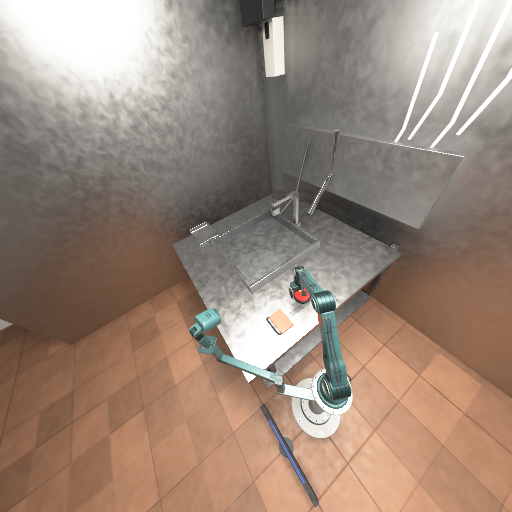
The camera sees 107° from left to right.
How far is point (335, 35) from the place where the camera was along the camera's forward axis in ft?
3.82

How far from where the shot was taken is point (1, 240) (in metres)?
1.41

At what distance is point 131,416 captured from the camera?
166.6 cm

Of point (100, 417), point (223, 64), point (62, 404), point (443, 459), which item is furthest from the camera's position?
point (62, 404)

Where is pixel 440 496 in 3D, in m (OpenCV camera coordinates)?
(1.146, 1.493, 1.159)

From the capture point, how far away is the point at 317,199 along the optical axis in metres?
1.64

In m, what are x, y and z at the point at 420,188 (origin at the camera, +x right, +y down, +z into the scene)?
(0.967, -0.397, 1.097)

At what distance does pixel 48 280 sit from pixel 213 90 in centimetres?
228.5

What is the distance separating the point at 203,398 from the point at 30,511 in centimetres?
136.1

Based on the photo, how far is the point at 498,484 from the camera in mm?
1157

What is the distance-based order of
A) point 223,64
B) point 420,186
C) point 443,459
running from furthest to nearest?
1. point 223,64
2. point 443,459
3. point 420,186

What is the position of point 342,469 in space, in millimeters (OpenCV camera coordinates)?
(597, 1473, 1287)

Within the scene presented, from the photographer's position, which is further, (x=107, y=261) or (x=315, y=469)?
(x=107, y=261)

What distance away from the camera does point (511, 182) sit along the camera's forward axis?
892mm

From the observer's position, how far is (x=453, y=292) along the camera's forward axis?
1355mm

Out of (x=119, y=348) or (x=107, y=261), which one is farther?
(x=119, y=348)

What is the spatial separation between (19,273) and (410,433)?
333.3cm

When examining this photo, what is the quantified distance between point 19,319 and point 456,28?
3621mm

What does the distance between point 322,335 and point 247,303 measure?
0.64m

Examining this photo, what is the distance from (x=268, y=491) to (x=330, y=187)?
230.2 centimetres

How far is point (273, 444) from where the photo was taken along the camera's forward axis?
4.651 ft

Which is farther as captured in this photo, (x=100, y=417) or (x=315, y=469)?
(x=100, y=417)

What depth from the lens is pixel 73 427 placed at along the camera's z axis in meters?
1.68
